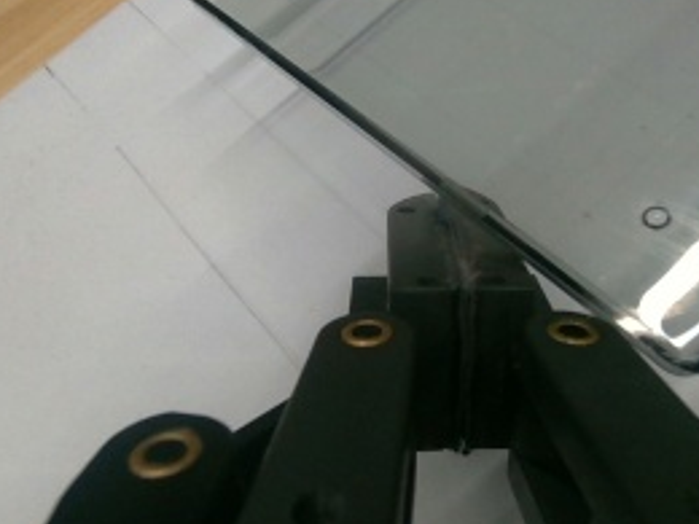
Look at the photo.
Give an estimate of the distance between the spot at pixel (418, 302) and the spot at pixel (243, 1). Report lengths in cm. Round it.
12
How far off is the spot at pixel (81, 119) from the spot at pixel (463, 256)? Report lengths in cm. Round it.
12
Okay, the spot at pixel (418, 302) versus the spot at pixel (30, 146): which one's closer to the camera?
spot at pixel (418, 302)
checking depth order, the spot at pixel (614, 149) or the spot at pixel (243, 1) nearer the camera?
spot at pixel (614, 149)
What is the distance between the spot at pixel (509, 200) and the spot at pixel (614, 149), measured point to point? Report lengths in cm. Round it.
2
